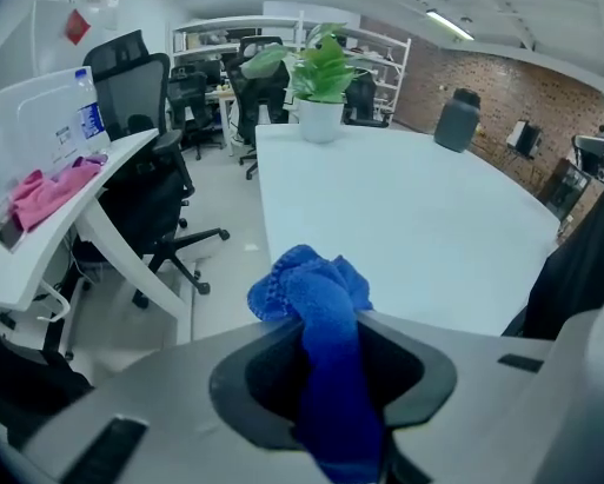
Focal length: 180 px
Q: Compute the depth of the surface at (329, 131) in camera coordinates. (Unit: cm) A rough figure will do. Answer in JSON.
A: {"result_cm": 33}
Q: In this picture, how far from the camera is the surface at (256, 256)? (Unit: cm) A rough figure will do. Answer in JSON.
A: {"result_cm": 109}
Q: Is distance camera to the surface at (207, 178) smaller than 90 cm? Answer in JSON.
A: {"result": false}
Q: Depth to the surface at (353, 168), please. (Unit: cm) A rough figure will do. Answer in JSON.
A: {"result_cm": 27}
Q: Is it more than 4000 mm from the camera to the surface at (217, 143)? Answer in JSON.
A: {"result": false}
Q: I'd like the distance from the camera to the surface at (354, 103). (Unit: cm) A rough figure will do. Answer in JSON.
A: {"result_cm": 169}
